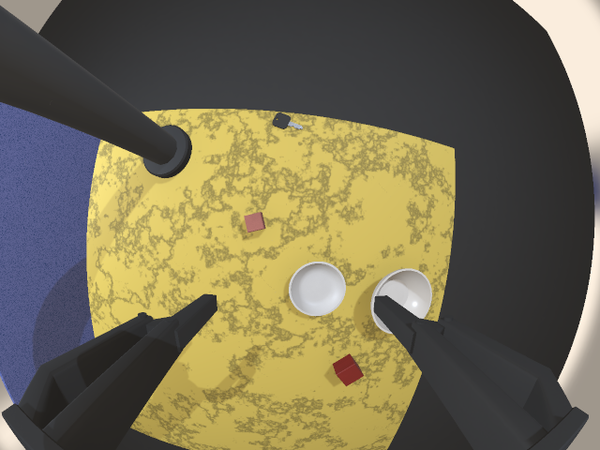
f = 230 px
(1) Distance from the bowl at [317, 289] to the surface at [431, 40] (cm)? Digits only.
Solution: 209.0
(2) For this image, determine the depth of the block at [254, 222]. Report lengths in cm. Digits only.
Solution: 32.5
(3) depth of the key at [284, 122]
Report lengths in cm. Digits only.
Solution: 34.9
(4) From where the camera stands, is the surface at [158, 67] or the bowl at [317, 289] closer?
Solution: bowl at [317, 289]
